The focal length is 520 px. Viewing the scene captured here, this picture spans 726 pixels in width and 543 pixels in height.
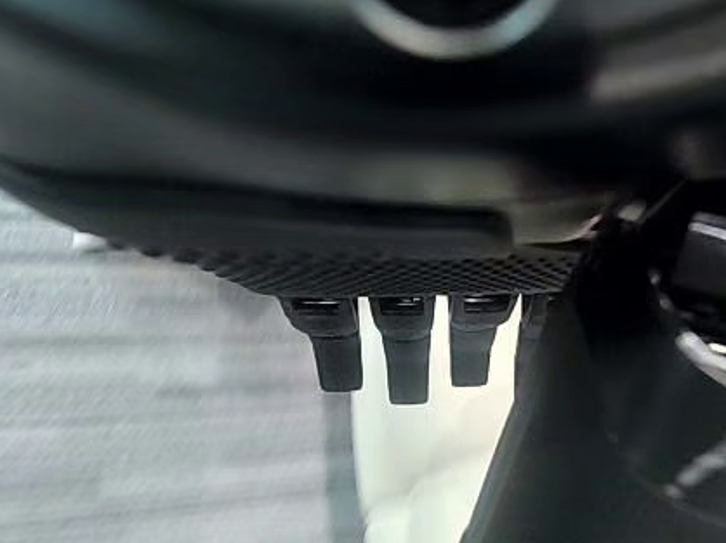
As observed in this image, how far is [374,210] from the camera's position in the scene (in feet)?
0.229

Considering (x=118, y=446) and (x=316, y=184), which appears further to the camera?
(x=118, y=446)

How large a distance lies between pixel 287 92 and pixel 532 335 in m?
0.065

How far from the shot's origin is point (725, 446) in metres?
0.048

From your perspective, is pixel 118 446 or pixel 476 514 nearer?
pixel 476 514

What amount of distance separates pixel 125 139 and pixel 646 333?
0.061 meters

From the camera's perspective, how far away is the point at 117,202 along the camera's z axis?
0.070m

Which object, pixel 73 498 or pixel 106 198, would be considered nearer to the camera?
pixel 106 198

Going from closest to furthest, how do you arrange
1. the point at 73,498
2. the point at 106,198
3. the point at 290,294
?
the point at 106,198, the point at 290,294, the point at 73,498

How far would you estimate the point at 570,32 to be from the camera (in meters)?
0.049

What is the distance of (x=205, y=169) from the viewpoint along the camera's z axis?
67 mm

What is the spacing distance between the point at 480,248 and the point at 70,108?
50 millimetres

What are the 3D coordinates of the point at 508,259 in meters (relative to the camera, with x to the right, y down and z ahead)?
(0.022, -0.002, 0.080)

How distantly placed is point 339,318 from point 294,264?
4.5 centimetres

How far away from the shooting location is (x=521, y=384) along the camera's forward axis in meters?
0.077

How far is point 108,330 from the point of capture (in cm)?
64.6

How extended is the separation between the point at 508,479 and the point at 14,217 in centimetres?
73.8

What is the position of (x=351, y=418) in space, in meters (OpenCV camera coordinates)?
(-0.014, 0.182, 0.642)

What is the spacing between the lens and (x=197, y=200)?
0.233 feet

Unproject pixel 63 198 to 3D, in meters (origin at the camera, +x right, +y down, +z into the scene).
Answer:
(-0.034, -0.008, 0.070)

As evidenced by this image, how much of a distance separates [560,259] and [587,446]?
0.030m

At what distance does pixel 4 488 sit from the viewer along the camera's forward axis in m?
0.578

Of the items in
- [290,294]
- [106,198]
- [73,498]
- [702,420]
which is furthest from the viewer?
[73,498]
